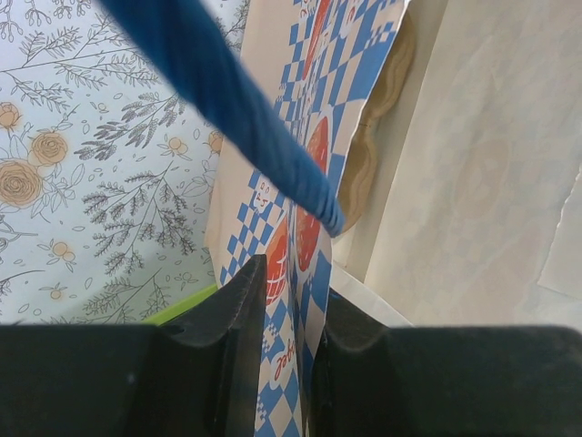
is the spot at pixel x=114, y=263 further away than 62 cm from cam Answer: no
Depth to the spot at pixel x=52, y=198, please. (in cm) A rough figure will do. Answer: 31 cm
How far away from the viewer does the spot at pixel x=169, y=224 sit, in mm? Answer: 336 mm
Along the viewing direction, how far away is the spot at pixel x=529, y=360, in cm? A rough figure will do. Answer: 3 cm
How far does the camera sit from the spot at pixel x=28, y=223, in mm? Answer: 308 mm
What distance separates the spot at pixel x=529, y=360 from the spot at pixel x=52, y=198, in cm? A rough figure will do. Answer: 36 cm
